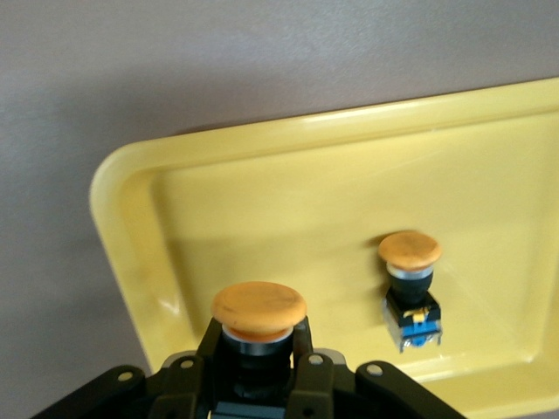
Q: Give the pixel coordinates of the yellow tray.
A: x=288, y=209
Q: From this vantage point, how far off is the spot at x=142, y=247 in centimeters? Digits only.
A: 20.5
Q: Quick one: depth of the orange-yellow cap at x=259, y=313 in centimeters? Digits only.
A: 13.2
